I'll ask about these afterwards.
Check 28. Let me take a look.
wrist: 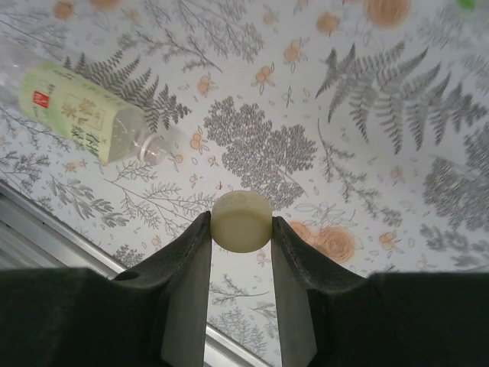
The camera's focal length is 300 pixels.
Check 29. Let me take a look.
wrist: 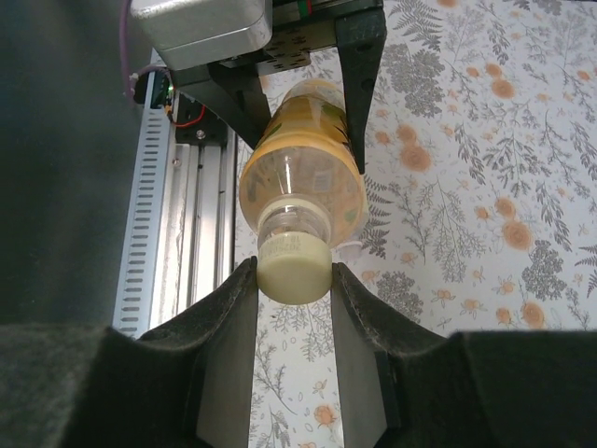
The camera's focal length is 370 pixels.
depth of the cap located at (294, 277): 4.8 in
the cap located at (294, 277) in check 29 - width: 1.1 in
